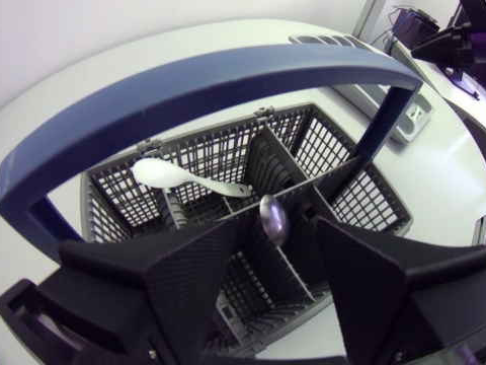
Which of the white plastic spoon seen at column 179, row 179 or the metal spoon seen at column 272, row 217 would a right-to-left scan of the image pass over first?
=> the metal spoon
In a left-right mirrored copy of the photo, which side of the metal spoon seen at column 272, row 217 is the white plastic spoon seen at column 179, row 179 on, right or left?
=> right
